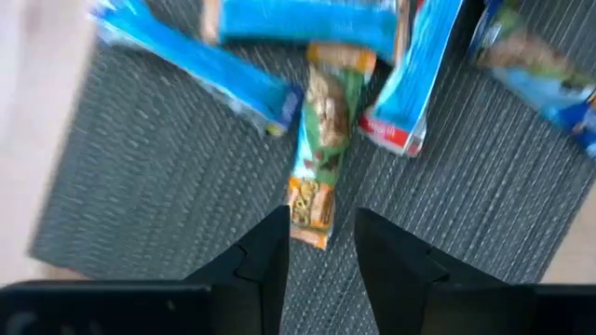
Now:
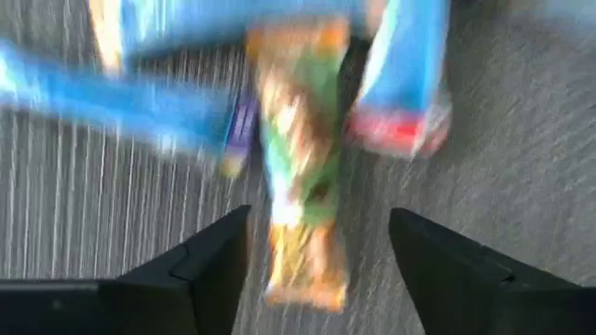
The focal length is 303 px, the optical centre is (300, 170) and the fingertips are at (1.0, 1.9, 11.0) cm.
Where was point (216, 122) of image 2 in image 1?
[273, 97]
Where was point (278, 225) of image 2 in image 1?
[298, 176]
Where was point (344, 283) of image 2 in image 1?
[330, 231]
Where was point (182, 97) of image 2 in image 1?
[253, 74]
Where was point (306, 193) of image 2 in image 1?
[321, 163]
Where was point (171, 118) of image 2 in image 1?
[243, 86]
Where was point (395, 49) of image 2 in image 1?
[403, 83]
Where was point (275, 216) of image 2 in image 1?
[297, 170]
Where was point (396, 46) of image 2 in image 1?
[404, 82]
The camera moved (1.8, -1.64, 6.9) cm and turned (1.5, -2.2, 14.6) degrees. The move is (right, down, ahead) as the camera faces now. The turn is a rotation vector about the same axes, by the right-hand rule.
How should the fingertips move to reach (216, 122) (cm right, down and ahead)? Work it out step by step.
Same point in image 1: (273, 97)
Lens distortion: small
Without the rotation = (273, 97) rotated by (-1.5, 2.2, -14.6) degrees = (268, 113)
Disparity in x = 268 − 216 = 52 px
Pixels from centre = 268 − 300 = -32 px
Depth = (focal length × move right − pixels from centre × move ahead) / disparity = (303 × 1.8 − (-32) × 6.9) / 52 = (545.4 − (-220.8)) / 52 = 766.2 / 52 = 14.7 cm
Right of the camera = (x − centre x) × depth / focal length = (216 − 300) × 14.7 / 303 = -4.1 cm
Down from the camera = (y − centre y) × depth / focal length = (122 − 170) × 14.7 / 303 = -2.3 cm
Offset = (right, down, depth) − fingertips = (-4.1, -2.3, 14.7) − (1.0, 1.9, 11.0) = (-5.1, -4.2, 3.7) cm
Is that point where the fingertips would close? no
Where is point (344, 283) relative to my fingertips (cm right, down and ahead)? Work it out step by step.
Same point in image 1: (330, 231)
Lens distortion: small
Without the rotation = (330, 231) rotated by (-1.5, 2.2, -14.6) degrees = (357, 228)
Disparity in y = 228 − 283 = -55 px
Pixels from centre = 228 − 170 = 58 px
Depth = (focal length × move down − pixels from centre × move ahead) / disparity = (303 × (-1.64) − 58 × 6.9) / (-55) = (-496.92 − 400.2) / (-55) = -897.12 / (-55) = 16.3 cm
Right of the camera = (x − centre x) × depth / focal length = (344 − 300) × 16.3 / 303 = 2.4 cm
Down from the camera = (y − centre y) × depth / focal length = (283 − 170) × 16.3 / 303 = 6.1 cm
Offset = (right, down, depth) − fingertips = (2.4, 6.1, 16.3) − (1.0, 1.9, 11.0) = (1.4, 4.2, 5.3) cm
Is that point where the fingertips would close? no
